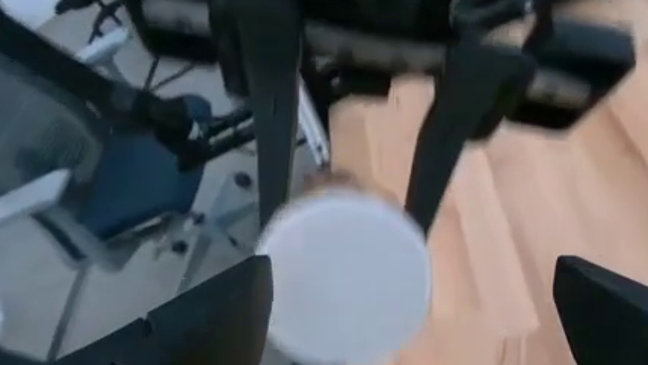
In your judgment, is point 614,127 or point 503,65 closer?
point 503,65

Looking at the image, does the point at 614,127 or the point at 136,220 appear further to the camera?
the point at 136,220

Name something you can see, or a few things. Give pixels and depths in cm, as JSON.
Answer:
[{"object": "blue office chair", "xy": [120, 187], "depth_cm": 160.0}]

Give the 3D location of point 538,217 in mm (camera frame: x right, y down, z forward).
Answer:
(211, 35, 462)

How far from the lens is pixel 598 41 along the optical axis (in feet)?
0.52

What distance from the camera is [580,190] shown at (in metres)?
0.45

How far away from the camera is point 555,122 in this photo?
0.651 ft

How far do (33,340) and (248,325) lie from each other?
104.79 inches

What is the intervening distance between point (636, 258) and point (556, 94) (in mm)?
289

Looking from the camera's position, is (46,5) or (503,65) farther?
(46,5)

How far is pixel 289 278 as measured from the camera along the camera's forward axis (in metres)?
0.12

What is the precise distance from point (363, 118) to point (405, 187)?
0.16 m

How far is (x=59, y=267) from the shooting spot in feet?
8.38

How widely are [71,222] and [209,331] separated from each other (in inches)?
58.35

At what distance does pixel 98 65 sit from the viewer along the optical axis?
5.415 feet

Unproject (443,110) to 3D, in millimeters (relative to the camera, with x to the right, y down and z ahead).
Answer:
(39, -23, 157)

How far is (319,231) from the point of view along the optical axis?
12.0 centimetres

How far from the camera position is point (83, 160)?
1.74 metres
